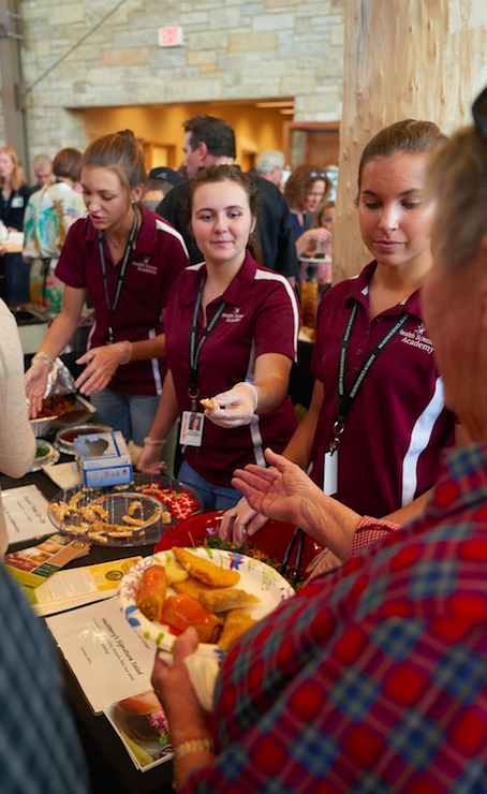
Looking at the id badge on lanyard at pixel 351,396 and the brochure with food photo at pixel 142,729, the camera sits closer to the brochure with food photo.
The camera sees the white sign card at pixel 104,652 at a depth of 132 centimetres.
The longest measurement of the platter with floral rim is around 24 centimetres.
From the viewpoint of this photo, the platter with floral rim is 127 centimetres away.
